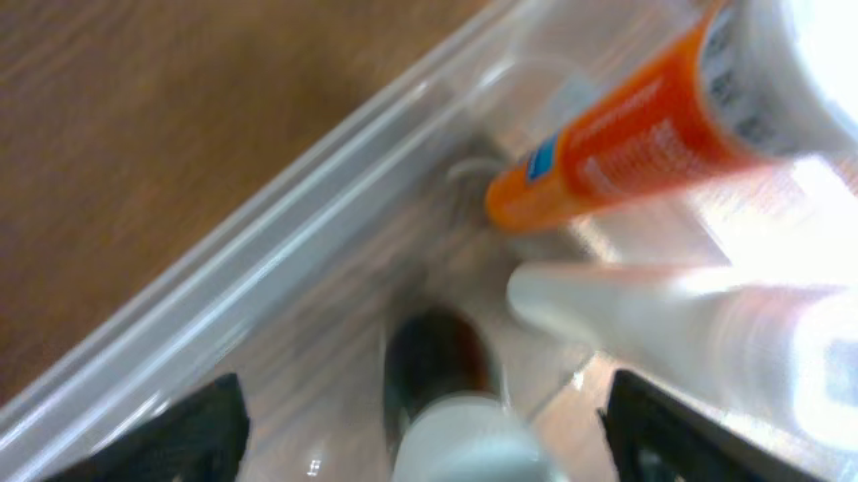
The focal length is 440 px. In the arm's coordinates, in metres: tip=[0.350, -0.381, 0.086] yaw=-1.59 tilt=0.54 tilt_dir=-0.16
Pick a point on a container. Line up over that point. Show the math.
Container: pixel (738, 102)
Where the gripper would land: (426, 395)
Offset right in the picture ≈ 0.040 m
Offset up in the picture ≈ 0.051 m
Picture right, in the arm's axes = (cos(yaw), sin(yaw)) = (cos(-1.59), sin(-1.59)) = (-0.019, -1.000)
Picture up, in the arm's axes = (-sin(yaw), cos(yaw)) = (1.000, -0.019)
Move = offset right × picture right + offset up × picture up = 0.040 × (-0.019, -1.000) + 0.051 × (1.000, -0.019) = (0.050, -0.041) m
Goal = tip + move = (0.350, -0.381) + (0.050, -0.041) = (0.400, -0.422) m
Length of the move = √(0.050² + (-0.041)²) = 0.065 m
Already lined up (within 0.02 m)? 0.065 ≥ 0.02, so no
